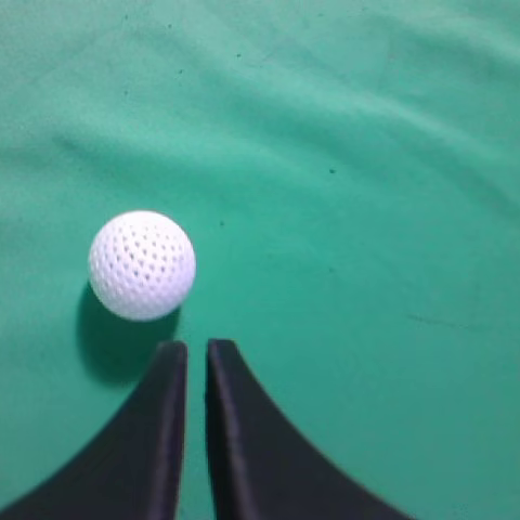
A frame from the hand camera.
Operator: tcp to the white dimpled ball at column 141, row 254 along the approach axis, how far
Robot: 2.7 inches
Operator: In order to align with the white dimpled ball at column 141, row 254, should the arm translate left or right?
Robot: left
